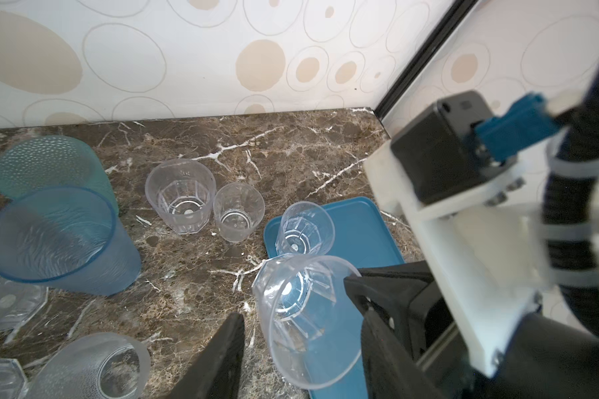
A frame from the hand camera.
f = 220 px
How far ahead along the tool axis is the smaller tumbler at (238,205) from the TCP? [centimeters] 28 centimeters
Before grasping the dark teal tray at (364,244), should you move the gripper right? yes
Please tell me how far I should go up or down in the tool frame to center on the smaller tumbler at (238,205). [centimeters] 10 centimeters down
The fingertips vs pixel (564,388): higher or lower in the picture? higher
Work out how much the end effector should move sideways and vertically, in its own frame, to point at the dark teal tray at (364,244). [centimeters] 13 centimeters to the right and 20 centimeters down
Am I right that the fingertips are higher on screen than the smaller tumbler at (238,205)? no
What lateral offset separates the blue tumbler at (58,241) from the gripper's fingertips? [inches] 10 inches to the left
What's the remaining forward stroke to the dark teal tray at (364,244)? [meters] 0.31 meters
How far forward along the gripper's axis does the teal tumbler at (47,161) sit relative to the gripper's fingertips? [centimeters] 19 centimeters
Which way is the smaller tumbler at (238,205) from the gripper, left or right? left
